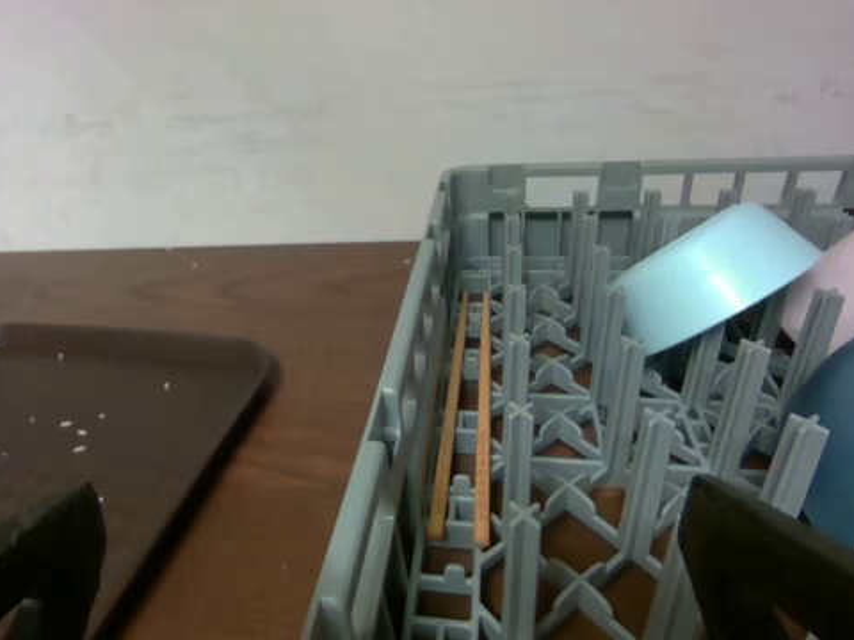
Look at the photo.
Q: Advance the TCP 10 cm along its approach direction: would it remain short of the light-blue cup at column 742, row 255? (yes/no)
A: yes
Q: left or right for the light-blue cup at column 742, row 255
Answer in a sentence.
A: In the photo, the light-blue cup at column 742, row 255 is found to the right of the gripper.
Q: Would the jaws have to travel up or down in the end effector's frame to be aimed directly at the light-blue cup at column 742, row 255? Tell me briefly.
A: It's down.
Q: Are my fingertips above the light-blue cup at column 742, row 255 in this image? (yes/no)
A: No.
